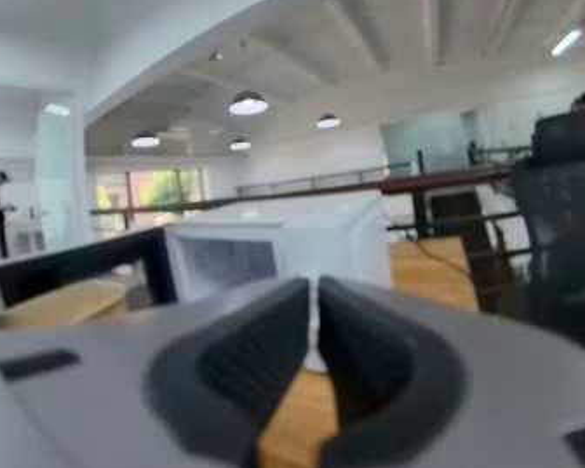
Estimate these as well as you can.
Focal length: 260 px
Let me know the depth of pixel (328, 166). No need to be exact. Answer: Approximately 6.3 m.
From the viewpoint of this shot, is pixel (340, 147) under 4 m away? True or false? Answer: False
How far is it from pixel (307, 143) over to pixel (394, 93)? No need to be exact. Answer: Just about 2.5 m.
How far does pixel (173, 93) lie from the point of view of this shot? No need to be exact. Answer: It's about 5.1 m away.
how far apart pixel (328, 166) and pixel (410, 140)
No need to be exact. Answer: Close to 2.1 m.
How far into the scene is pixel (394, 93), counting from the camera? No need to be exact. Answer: 5.2 m from the camera.
